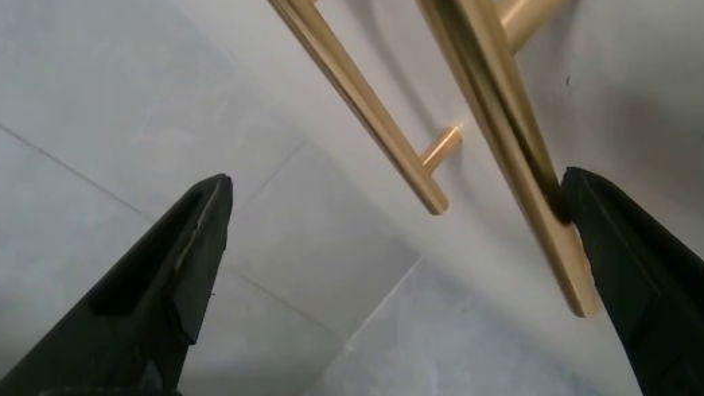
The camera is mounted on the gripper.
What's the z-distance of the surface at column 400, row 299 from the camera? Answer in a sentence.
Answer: The distance from the camera to the surface at column 400, row 299 is 0.817 metres.
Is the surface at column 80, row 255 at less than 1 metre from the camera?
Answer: Yes.
